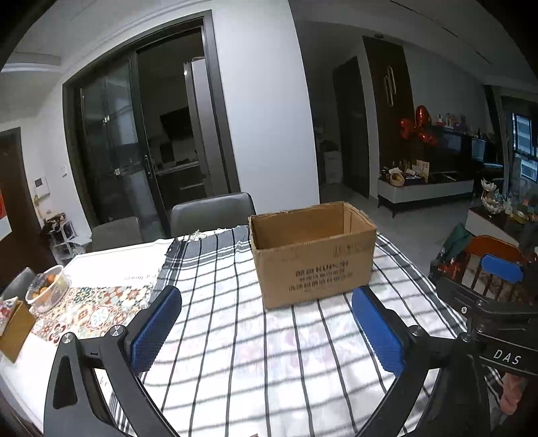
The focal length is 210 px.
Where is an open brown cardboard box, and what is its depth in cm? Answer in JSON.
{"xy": [313, 255], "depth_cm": 35.0}
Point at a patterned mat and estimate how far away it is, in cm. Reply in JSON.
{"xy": [98, 308], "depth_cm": 43.8}
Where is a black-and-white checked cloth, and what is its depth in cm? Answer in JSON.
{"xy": [235, 353], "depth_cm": 31.9}
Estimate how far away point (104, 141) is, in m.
1.29
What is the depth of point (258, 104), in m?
1.25
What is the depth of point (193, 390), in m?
0.25
